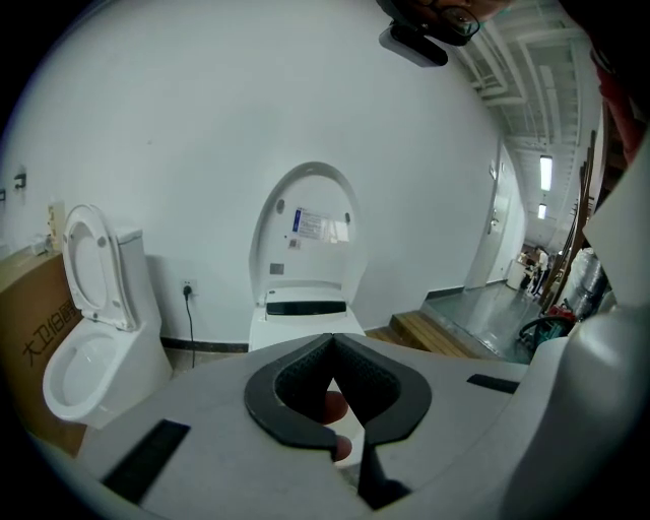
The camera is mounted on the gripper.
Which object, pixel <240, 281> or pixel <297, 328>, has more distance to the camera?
pixel <240, 281>
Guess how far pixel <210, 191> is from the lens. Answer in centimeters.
46.5 cm
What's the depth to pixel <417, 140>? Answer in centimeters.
65.1 cm
